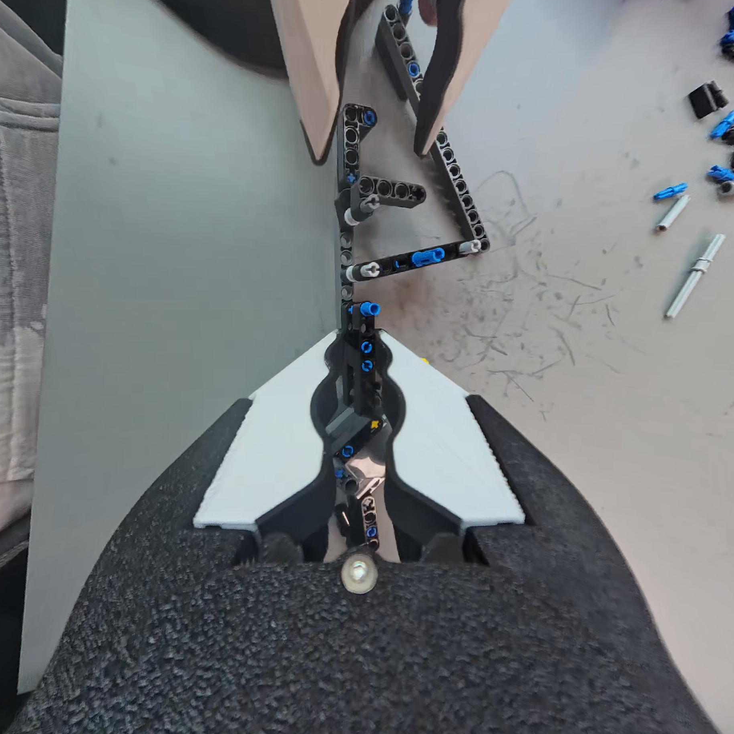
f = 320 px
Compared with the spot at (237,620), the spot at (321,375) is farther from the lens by 6 centimetres.
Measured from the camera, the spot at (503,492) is 7 centimetres away.
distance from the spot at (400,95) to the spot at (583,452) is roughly 23 centimetres
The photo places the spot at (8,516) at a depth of 16 centimetres.
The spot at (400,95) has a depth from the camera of 17 centimetres.
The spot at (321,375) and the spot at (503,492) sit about 6 centimetres from each other.
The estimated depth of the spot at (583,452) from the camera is 20 centimetres.
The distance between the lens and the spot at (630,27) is 18 centimetres.
